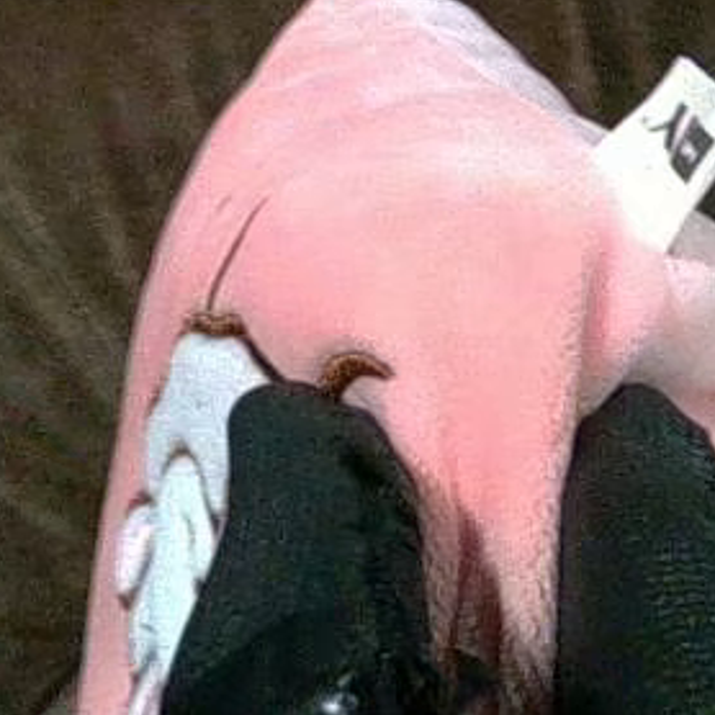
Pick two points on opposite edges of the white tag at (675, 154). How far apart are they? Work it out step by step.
Physical size ≈ 1.3 cm
Endpoints: (631, 113), (710, 187)
Size in pixels = √((710 − 631)² + (187 − 113)²) = 108 px
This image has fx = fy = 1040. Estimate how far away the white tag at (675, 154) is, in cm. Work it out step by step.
Depth = focal length × physical size / size in pixels = 1040 × 1.3 / 108 = 12.5 cm
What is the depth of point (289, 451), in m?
0.077
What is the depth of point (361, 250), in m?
0.095
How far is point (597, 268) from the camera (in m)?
0.087
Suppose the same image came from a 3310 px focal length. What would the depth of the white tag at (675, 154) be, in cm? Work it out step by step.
Depth = focal length × physical size / size in pixels = 3310 × 1.3 / 108 = 39.8 cm
